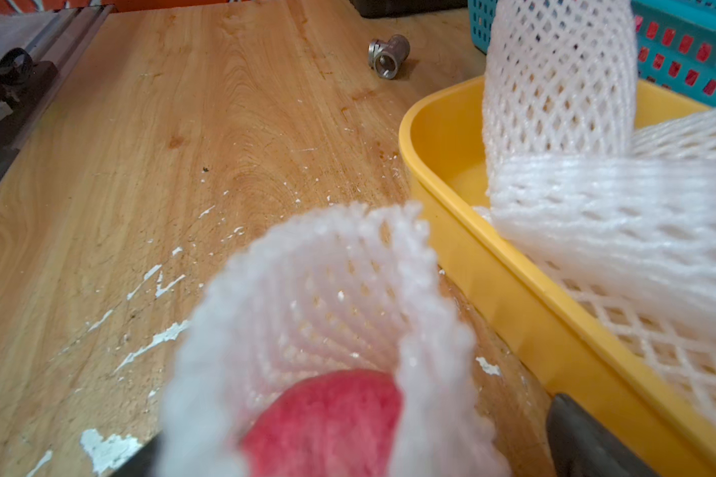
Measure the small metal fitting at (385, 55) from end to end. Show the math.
Actual size ≈ 4.5 cm
Edge pixels: (375, 72), (398, 34)
Apparent size = √((398 − 375)² + (72 − 34)²) = 44 px
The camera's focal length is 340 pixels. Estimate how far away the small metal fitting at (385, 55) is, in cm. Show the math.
Depth = focal length × actual size ÷ apparent size = 340 × 4.5 ÷ 44 = 34.8 cm
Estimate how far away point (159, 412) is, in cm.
14.6
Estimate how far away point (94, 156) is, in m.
0.265
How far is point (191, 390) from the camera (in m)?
0.070
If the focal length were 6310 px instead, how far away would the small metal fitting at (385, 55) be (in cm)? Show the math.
Depth = focal length × actual size ÷ apparent size = 6310 × 4.5 ÷ 44 = 645.3 cm
